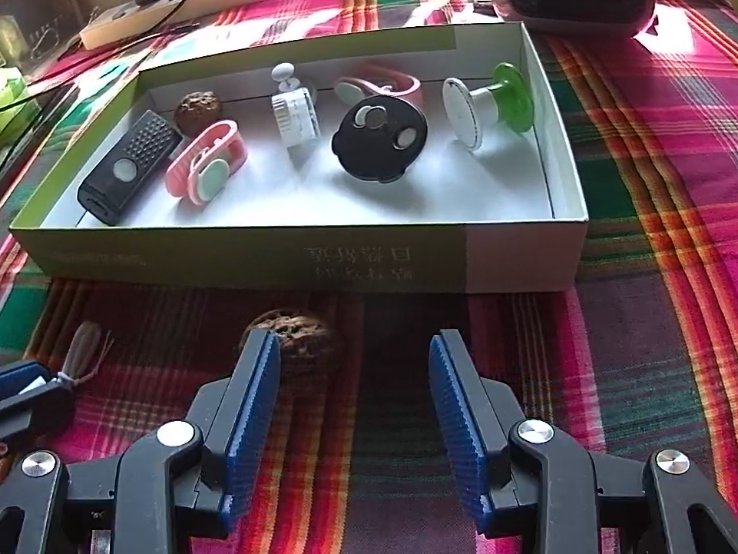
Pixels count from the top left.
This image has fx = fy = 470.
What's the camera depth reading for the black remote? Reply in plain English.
That's 23.5 cm.
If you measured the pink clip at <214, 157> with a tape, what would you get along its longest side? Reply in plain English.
Looks like 4.5 cm.
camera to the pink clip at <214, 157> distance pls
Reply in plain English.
22.3 cm from the camera.
